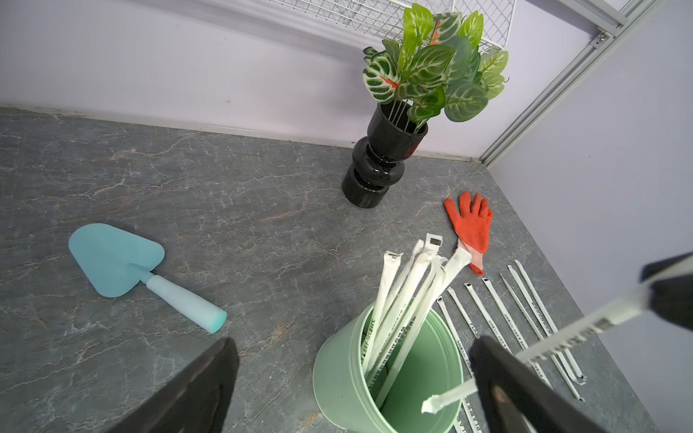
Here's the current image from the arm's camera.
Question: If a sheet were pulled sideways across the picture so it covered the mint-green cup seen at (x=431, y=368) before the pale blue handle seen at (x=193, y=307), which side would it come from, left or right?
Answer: right

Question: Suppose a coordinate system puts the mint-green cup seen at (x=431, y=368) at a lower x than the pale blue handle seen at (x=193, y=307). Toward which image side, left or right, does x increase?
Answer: left

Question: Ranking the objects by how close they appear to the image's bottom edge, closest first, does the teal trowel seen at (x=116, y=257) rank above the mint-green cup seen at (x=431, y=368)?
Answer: no

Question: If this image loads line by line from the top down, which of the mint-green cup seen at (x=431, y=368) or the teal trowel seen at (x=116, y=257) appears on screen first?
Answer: the teal trowel

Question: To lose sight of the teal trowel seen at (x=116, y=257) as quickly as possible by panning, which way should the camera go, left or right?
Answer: right

